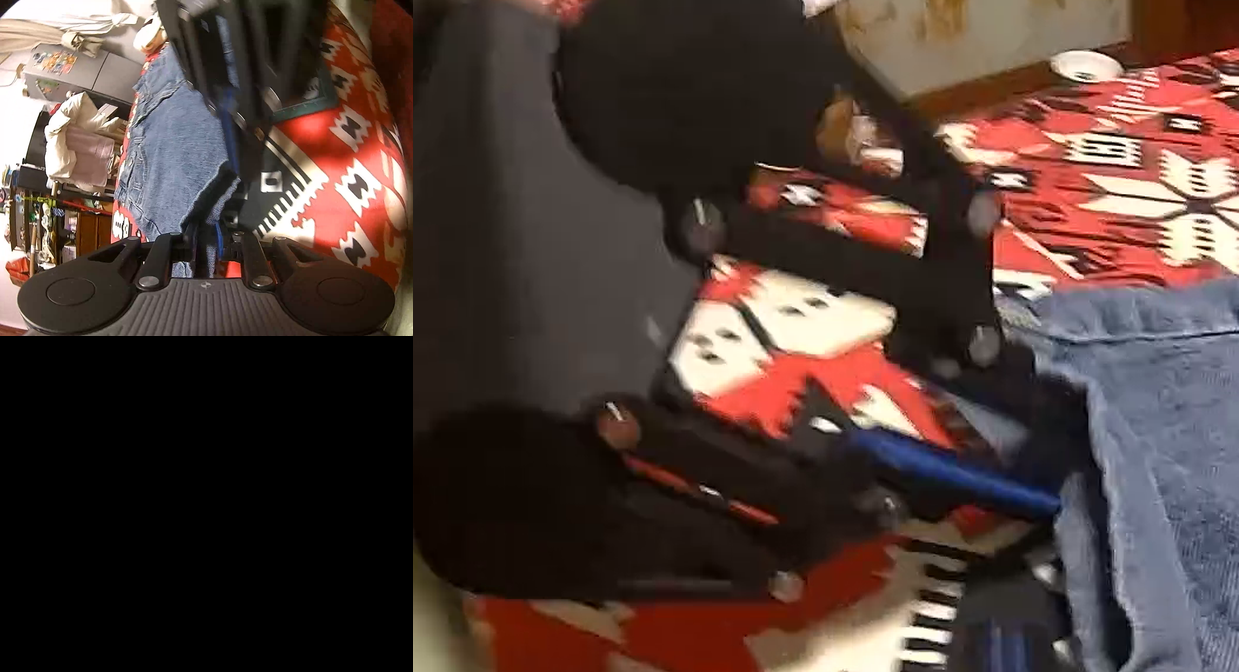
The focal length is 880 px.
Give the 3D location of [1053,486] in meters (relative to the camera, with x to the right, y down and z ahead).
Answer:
(0.054, 0.036, 0.202)

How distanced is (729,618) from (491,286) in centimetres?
11.7

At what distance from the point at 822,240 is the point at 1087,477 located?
0.091m

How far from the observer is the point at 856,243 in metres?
0.160

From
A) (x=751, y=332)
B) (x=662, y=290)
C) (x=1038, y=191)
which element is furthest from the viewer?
(x=1038, y=191)

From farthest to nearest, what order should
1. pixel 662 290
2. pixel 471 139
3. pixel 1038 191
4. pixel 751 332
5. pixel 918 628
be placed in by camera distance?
pixel 1038 191, pixel 751 332, pixel 918 628, pixel 662 290, pixel 471 139

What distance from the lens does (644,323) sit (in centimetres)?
15.3

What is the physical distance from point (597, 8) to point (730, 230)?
0.045 m

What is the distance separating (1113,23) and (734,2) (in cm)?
175.1

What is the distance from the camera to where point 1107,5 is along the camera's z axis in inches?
64.58

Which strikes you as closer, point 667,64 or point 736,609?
point 667,64

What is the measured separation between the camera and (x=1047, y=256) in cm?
32.4

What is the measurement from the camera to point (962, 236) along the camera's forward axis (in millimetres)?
168

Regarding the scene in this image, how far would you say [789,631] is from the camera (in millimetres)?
212

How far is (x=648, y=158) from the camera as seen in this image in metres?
0.142

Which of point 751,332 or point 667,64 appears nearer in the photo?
point 667,64

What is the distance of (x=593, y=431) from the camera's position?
0.523 ft

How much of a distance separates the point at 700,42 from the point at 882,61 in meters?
1.463

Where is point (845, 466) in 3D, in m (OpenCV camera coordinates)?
(0.004, 0.027, 0.180)

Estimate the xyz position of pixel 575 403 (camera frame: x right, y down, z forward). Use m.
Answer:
(-0.046, 0.011, 0.155)

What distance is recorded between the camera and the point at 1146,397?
241 millimetres

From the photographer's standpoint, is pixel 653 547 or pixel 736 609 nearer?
pixel 653 547

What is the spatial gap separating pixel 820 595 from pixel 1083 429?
0.080 m
